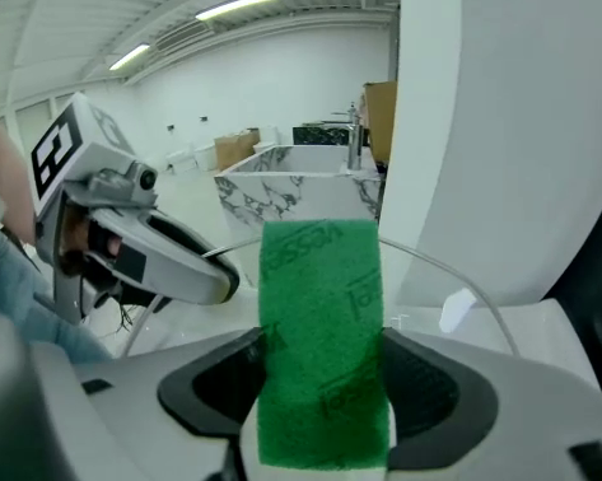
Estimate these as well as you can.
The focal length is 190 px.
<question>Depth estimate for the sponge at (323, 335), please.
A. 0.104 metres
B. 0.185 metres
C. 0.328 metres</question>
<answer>A. 0.104 metres</answer>
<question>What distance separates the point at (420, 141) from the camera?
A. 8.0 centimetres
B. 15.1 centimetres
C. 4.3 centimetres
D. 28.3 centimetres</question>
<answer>B. 15.1 centimetres</answer>
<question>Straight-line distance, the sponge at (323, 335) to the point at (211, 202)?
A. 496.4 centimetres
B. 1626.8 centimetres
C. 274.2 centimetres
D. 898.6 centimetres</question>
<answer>C. 274.2 centimetres</answer>
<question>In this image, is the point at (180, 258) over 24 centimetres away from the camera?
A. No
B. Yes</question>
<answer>A. No</answer>
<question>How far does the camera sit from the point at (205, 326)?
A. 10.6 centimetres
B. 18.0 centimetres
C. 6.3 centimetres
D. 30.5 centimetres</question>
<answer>B. 18.0 centimetres</answer>
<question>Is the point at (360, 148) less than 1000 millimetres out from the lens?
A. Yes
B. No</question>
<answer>A. Yes</answer>
